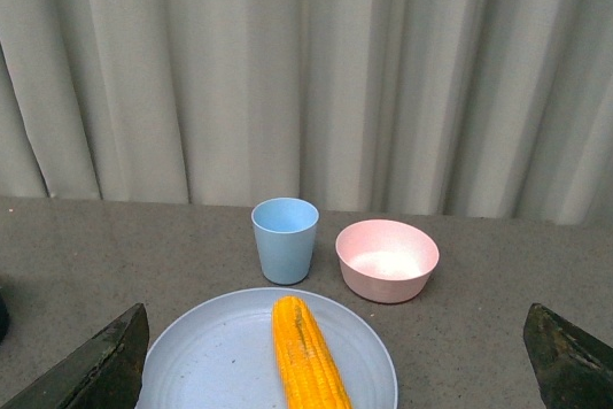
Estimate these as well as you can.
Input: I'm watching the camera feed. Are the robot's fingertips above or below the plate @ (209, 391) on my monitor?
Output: above
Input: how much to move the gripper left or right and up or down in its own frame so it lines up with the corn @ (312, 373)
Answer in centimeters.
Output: right 1.0, down 23.1
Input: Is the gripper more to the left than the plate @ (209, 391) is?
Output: no
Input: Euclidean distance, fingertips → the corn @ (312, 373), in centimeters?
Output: 29.4
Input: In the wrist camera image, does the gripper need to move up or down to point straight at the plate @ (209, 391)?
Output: down
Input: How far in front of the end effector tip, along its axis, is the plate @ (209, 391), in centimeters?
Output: 20.2
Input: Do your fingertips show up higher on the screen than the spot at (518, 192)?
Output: no
